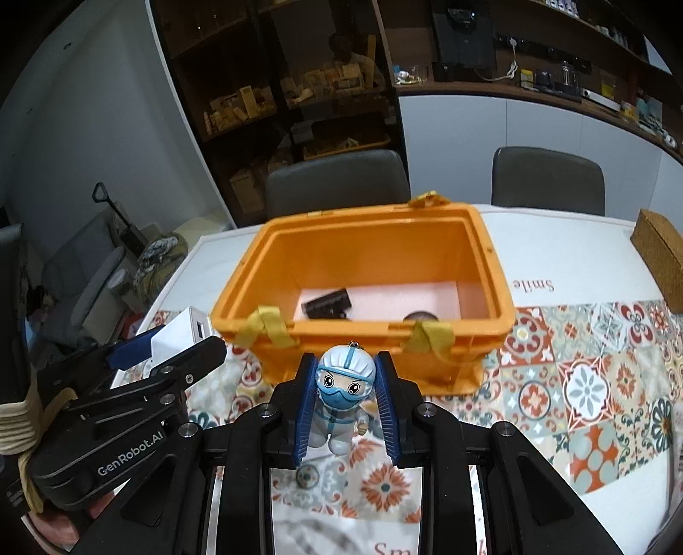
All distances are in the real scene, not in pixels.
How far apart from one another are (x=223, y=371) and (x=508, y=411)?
1.374 feet

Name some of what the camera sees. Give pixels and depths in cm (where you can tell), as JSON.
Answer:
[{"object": "masked figurine keychain", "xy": [341, 401], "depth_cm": 10.2}, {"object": "tiled-pattern tablecloth", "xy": [598, 384]}]

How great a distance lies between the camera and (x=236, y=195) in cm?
117.7

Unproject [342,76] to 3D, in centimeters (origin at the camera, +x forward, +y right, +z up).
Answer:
(79.5, -0.9, 87.8)

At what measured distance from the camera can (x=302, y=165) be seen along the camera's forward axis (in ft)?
2.07

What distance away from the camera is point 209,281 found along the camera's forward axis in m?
0.56

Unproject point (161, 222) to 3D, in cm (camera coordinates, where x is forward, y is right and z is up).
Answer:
(160.5, -141.0, 54.9)

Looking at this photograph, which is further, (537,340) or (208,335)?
(537,340)

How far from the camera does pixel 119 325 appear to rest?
137.3 centimetres

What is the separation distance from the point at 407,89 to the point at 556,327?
2.654ft

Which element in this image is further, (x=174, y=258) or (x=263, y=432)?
(x=174, y=258)

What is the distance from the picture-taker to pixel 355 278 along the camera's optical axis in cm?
41.2

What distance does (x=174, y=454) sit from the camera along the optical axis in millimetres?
52

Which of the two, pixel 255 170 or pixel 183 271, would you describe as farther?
pixel 255 170

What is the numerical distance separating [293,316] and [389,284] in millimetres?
162

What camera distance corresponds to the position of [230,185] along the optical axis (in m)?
1.14

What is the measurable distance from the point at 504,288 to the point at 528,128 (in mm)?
923

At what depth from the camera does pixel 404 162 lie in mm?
868
